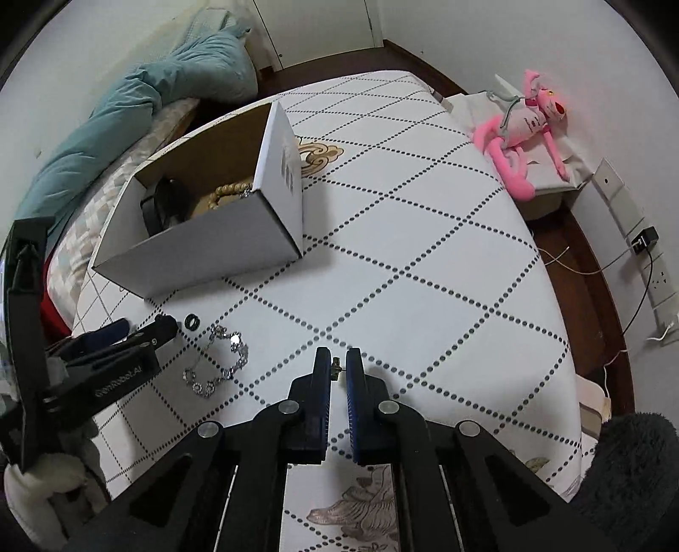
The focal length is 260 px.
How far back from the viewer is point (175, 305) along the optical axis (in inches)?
7.81

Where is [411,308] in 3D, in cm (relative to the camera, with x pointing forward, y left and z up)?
(15.4, -4.5, -1.3)

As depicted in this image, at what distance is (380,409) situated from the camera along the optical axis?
7.1 centimetres

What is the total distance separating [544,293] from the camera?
0.438 ft

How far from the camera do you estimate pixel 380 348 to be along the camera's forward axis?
14.9 cm

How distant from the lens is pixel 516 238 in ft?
0.502

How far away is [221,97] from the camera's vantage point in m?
0.804

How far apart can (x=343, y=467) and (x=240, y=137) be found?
0.268 m

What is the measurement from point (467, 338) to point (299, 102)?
1.180 feet

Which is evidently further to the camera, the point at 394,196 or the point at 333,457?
the point at 394,196

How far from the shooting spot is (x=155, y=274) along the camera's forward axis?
0.575ft

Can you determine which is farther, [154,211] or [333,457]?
[154,211]

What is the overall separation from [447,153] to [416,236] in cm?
10.0

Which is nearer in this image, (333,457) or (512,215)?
(333,457)

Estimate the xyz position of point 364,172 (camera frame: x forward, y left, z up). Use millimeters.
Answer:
(209, -23, 99)

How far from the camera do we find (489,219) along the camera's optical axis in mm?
164

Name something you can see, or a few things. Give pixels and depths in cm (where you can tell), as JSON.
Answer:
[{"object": "tabletop", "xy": [425, 255], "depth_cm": 16.6}, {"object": "cardboard box", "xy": [204, 238], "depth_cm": 14.8}, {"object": "silver chain", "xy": [221, 365]}]

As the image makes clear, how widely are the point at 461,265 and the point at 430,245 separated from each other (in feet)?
0.083
